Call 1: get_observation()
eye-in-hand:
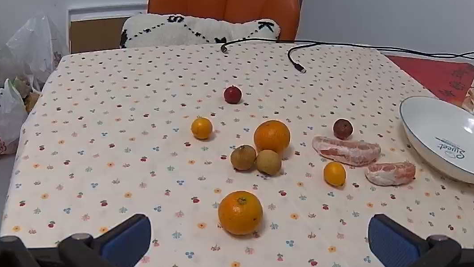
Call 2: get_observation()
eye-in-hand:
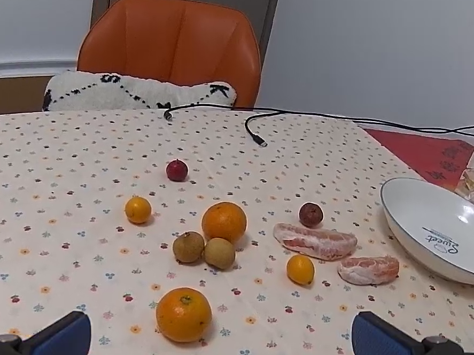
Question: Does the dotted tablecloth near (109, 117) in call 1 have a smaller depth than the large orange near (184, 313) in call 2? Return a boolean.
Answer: False

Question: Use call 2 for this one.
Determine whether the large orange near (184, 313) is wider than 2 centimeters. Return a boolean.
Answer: True

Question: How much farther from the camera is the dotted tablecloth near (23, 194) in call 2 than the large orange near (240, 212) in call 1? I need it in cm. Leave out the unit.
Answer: 10.6

